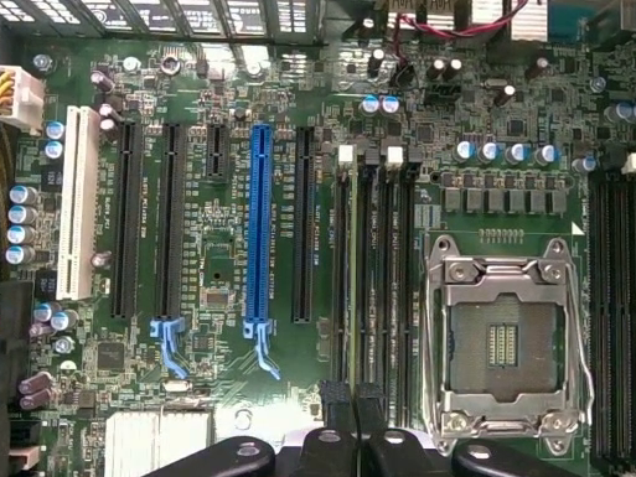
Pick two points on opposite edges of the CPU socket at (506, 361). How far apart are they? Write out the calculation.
Actual size ≈ 8.4 cm
Edge pixels: (504, 435), (510, 256)
Size in pixels = √((510 - 504)² + (435 - 256)²) = 179 px
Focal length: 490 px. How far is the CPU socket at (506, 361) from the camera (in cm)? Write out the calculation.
Depth = focal length · actual size / size in pixels = 490 · 8.4 / 179 = 23.0 cm
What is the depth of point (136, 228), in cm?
22.8
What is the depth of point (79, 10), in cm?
21.0
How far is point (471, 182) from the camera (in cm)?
23.7
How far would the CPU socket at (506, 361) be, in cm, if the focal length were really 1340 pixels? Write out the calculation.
Depth = focal length · actual size / size in pixels = 1340 · 8.4 / 179 = 62.9 cm
